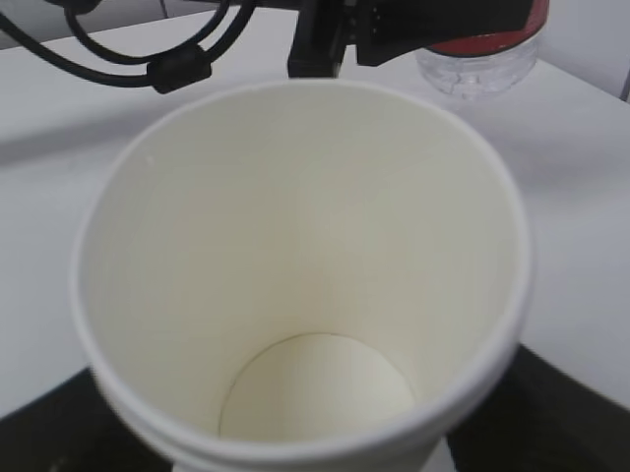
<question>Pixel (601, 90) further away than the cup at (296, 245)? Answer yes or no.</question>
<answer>Yes.</answer>
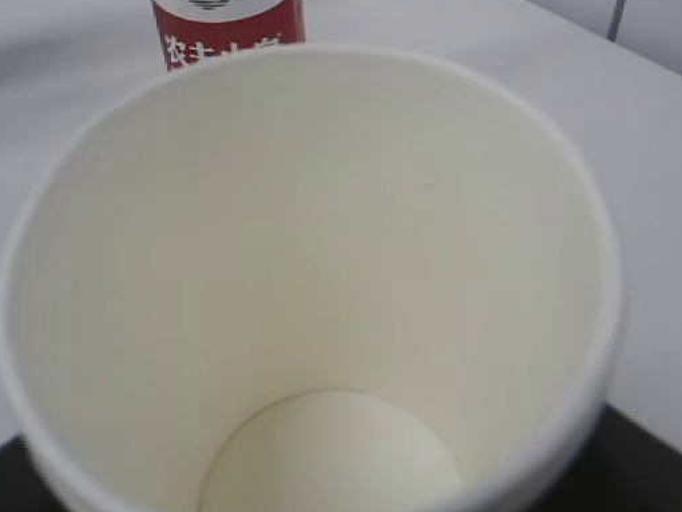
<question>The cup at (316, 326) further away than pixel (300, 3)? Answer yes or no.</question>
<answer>No.</answer>
